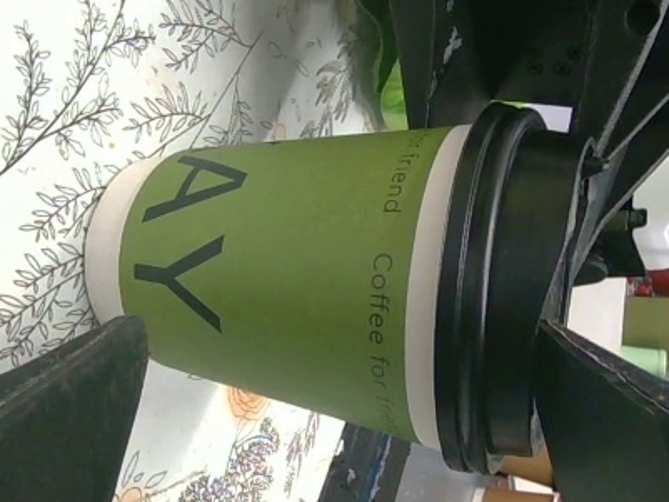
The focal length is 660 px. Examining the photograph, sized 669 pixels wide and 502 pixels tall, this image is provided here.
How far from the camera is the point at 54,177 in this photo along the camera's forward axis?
167mm

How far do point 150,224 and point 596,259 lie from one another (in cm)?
35.2

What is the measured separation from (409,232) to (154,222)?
71 mm

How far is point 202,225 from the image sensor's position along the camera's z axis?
0.525ft

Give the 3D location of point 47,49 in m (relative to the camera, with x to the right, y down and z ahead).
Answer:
(-0.071, -0.050, 0.162)

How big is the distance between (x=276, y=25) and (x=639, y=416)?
8.46 inches

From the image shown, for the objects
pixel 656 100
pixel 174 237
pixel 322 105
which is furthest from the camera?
pixel 322 105

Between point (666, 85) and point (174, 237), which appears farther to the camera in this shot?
point (666, 85)

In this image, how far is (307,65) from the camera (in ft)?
0.951

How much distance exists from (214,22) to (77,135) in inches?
2.96

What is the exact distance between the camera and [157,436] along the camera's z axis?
214 millimetres

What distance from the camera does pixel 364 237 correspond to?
13.8 centimetres

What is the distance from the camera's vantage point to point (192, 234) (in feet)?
0.527

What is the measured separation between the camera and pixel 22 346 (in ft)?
0.534

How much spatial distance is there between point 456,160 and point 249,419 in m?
0.169

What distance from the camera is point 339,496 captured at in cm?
37.2

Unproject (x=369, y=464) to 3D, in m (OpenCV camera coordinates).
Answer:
(0.022, 0.135, 0.413)

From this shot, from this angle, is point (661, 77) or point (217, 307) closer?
point (217, 307)

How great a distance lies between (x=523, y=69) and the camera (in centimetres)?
24.2

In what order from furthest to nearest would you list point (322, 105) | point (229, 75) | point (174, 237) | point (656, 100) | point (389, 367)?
point (322, 105)
point (229, 75)
point (656, 100)
point (174, 237)
point (389, 367)

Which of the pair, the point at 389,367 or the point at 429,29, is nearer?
the point at 389,367

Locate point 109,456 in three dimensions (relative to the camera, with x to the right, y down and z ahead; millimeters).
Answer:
(-44, 40, 127)

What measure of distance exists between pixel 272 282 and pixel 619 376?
0.075 metres
